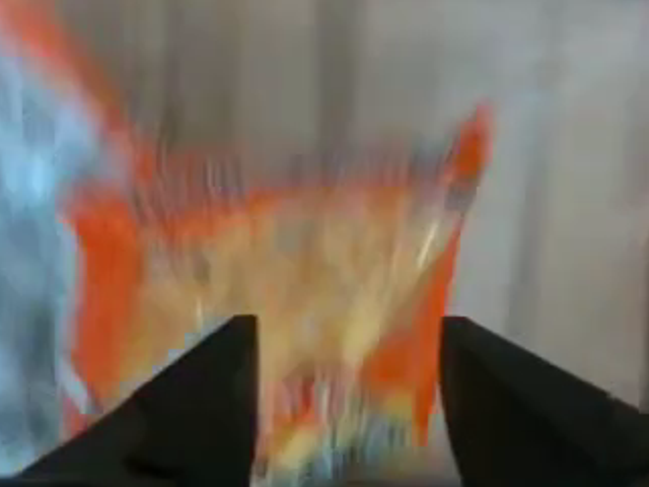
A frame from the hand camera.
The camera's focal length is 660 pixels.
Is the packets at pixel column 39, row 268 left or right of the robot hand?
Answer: Left.
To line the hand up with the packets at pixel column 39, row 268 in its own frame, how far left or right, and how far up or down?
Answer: Left 0.084 meters, down 0.020 meters.
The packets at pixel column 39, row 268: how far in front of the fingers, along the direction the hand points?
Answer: 0.081 meters.
